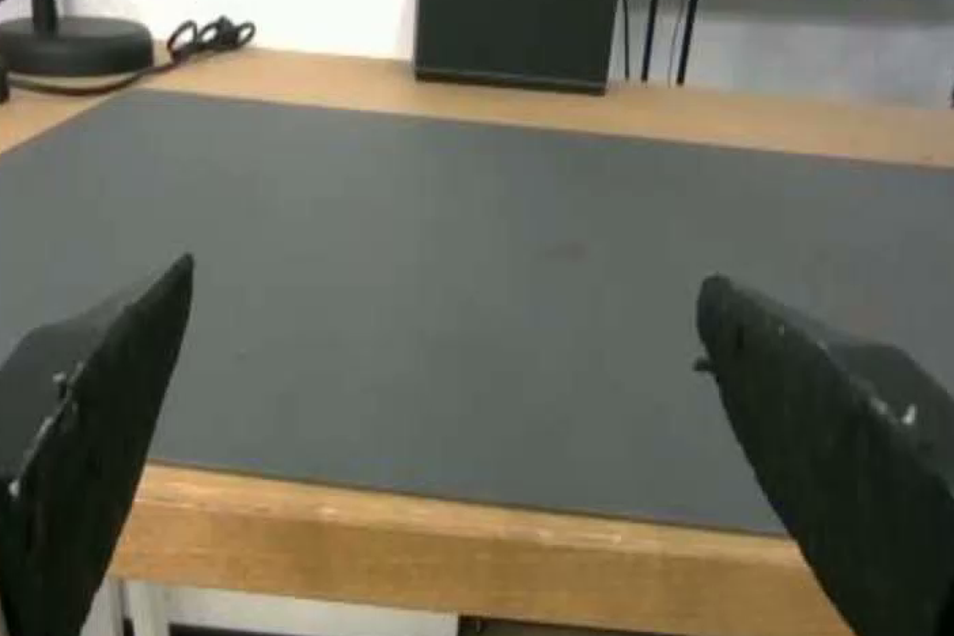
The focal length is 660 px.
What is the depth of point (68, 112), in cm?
50.7
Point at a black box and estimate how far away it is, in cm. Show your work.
Pixel: (499, 21)
Edge pixels: (416, 14), (614, 30)
Span in pixels = √((614 − 416)² + (30 − 14)²) = 199 px
Real span ≈ 20.0 cm
Distance = focal length × real span / span in pixels = 660 × 20.0 / 199 = 66.3 cm
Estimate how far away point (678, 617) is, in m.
0.211
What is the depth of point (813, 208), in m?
0.427
